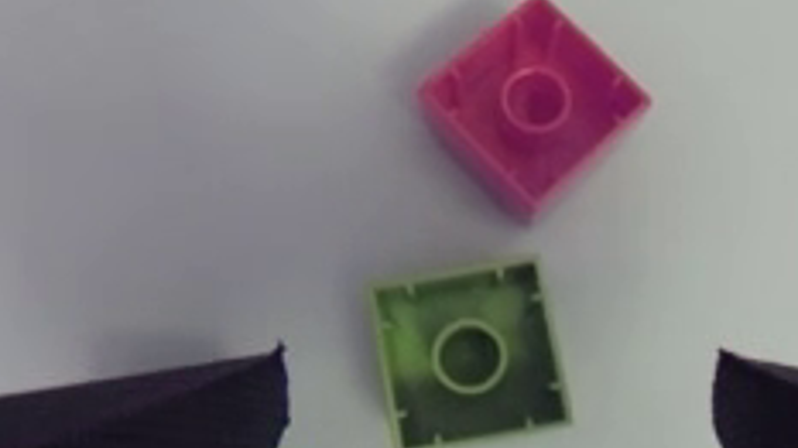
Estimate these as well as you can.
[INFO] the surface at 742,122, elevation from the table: 0.0 cm
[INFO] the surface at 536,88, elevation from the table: 1.8 cm
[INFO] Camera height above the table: 15.9 cm
